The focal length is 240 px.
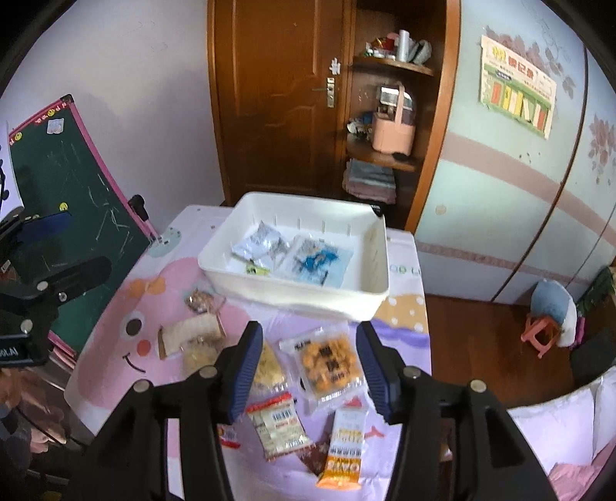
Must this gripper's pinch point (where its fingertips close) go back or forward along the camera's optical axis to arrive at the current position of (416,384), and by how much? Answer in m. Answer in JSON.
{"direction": "back", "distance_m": 0.062}

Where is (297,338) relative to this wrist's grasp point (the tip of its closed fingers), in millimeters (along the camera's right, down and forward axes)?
(-17, 72, 207)

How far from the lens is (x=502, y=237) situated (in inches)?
34.52

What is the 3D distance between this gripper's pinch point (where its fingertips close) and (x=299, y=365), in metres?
0.20

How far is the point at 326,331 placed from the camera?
356 millimetres

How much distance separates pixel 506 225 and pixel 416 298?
883 millimetres

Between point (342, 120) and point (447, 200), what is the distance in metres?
0.82

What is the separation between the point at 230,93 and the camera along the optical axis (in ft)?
3.91

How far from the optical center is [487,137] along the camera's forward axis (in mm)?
596

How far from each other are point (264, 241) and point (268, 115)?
126.0 cm

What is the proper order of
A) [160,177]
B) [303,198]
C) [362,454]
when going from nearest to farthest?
1. [362,454]
2. [303,198]
3. [160,177]

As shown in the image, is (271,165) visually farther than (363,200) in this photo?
Yes

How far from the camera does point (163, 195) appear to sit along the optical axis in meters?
1.09

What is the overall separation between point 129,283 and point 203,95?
4.469 feet

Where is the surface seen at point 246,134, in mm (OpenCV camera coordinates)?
(-426, -903, 1408)

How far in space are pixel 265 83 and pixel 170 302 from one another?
4.625 feet

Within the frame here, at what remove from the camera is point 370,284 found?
17.37 inches

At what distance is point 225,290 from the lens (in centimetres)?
39.7

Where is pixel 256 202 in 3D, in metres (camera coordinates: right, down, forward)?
(-0.122, -0.149, 0.533)

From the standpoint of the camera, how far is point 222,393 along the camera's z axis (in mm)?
69

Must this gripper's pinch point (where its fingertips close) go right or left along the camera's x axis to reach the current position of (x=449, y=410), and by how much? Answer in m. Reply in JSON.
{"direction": "right", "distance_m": 0.050}

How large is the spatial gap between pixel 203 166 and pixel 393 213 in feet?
4.12

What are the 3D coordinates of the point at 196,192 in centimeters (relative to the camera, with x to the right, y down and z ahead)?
(-75.2, -49.2, 139.8)

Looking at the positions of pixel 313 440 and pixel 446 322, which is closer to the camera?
pixel 313 440

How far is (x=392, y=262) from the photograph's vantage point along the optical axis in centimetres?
49.6

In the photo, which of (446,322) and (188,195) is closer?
(446,322)

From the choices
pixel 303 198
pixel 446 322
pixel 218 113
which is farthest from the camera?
pixel 218 113
